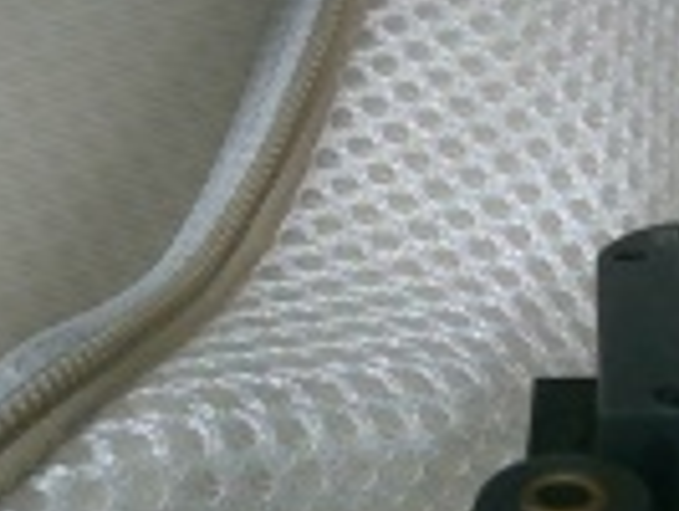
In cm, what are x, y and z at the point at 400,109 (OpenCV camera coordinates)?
(0.7, -1.5, 11.3)

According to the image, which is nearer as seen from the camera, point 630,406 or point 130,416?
point 630,406

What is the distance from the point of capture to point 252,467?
0.337 ft

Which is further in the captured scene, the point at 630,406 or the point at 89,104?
the point at 89,104

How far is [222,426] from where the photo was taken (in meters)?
0.104

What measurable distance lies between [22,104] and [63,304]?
0.025 meters

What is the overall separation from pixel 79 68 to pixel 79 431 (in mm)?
47

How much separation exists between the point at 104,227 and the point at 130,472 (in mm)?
35

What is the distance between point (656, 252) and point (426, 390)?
0.079 feet

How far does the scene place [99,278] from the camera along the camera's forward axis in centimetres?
12.8

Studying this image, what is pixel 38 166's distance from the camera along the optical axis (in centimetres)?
13.5

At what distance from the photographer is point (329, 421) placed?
102 mm

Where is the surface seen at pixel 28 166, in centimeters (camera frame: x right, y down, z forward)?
(-3.3, -1.0, 13.5)

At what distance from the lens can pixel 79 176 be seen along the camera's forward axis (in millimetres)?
134

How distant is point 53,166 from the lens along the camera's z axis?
0.441 ft

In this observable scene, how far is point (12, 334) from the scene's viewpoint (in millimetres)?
129

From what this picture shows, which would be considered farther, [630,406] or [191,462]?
[191,462]

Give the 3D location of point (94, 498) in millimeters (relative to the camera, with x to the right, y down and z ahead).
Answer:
(-20, 21, 104)

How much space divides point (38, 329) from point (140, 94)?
2.9 cm

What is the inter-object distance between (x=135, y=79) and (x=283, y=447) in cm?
5.3

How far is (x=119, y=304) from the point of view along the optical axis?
0.117 metres
